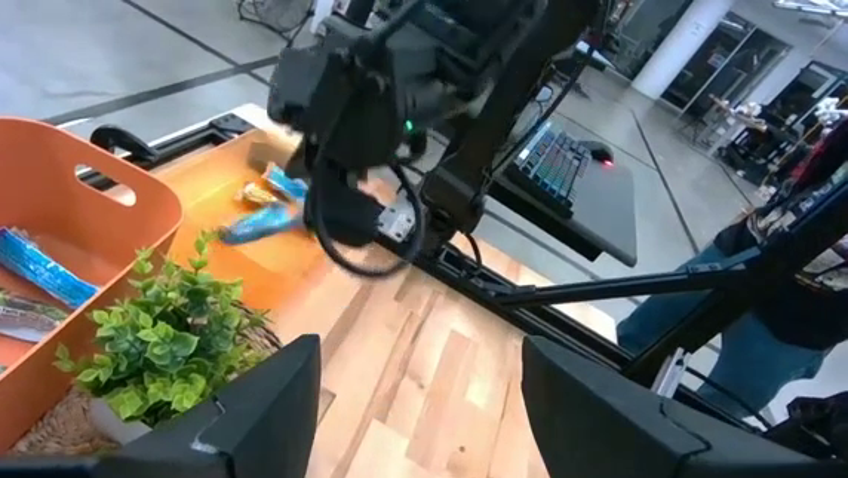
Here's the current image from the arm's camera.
What's the forward offset of the plant from the fingertips along the tool axis? Roughly is fine.
Answer:
about 165 mm
In order to align with the plant, should the arm translate left or right?
Answer:
left
